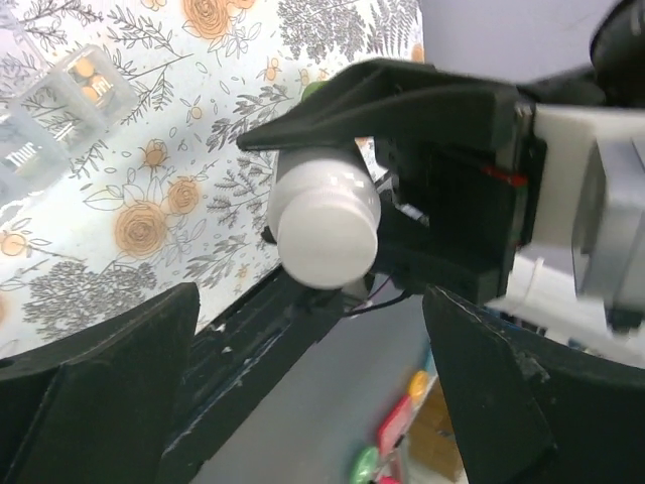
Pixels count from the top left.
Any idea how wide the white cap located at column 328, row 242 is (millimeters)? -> I'd estimate 38 millimeters.
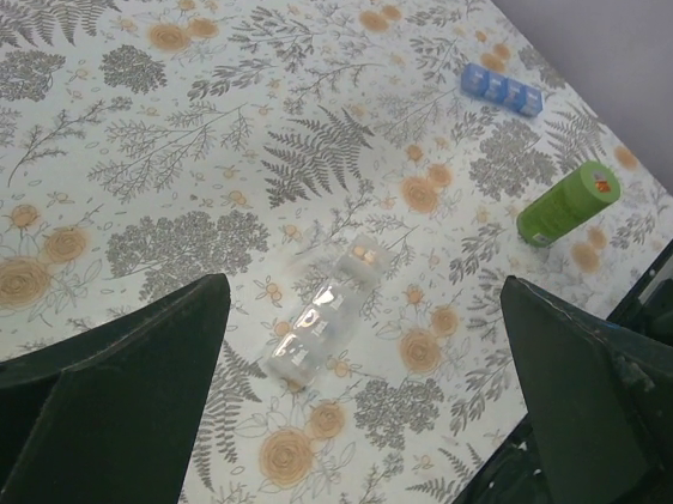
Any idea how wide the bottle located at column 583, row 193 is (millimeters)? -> I'd estimate 48 millimeters.
